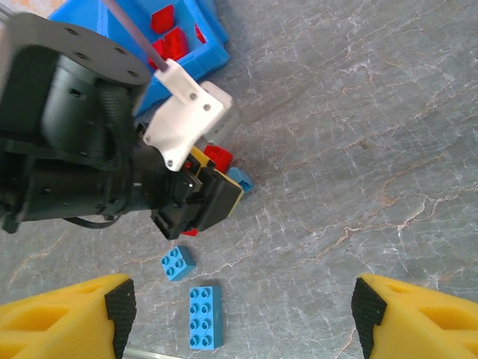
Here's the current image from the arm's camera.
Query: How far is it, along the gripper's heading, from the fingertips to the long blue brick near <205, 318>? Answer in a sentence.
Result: Along the gripper's pointing direction, the long blue brick near <205, 318> lies ahead of the fingertips by 151 mm.
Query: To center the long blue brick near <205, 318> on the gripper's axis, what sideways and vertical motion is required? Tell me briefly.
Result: Move the gripper 41 mm left and 207 mm down.
